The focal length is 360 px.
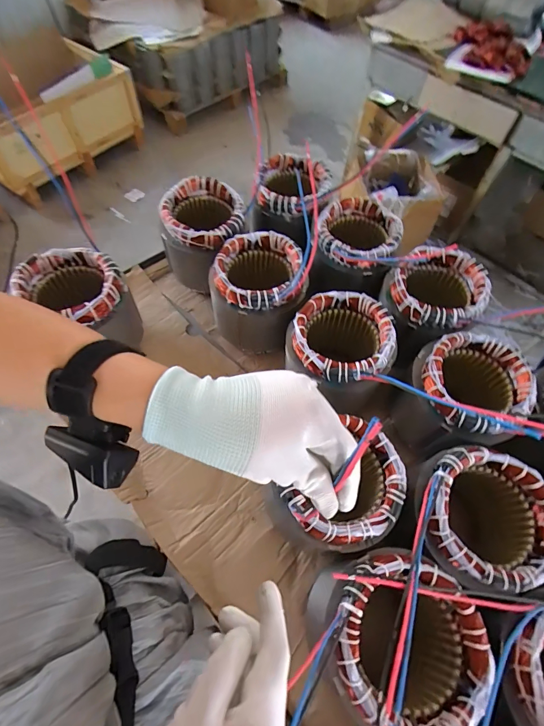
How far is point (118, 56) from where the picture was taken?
1825mm

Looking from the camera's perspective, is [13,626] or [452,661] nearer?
[13,626]

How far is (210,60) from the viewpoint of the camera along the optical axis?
187.5 centimetres

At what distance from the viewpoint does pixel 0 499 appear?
0.865 feet

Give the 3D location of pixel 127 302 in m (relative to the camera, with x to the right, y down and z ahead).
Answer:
(-0.222, -0.092, 0.557)

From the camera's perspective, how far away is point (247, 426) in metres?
0.234

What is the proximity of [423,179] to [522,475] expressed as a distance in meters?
1.552

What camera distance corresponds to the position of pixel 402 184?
180.1cm

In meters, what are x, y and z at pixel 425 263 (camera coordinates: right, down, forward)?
(0.247, -0.160, 0.584)

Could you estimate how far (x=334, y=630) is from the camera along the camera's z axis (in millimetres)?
328

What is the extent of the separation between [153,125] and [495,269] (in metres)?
1.981

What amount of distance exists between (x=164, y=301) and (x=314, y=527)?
511 millimetres

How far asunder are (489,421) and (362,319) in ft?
0.710

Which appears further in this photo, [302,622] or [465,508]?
[465,508]

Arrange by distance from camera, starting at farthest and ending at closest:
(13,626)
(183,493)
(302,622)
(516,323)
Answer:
(516,323) > (183,493) > (302,622) > (13,626)

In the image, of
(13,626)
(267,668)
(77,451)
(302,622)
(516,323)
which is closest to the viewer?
(13,626)

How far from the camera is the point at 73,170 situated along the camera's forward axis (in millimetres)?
1887

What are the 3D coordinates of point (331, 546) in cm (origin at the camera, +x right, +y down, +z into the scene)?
(6.4, 19.6, 38.8)

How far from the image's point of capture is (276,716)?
222 mm

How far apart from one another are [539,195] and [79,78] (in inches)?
92.21

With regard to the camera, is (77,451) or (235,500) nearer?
(77,451)

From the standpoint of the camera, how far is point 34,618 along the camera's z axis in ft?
0.728

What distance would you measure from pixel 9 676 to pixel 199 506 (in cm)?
32.3
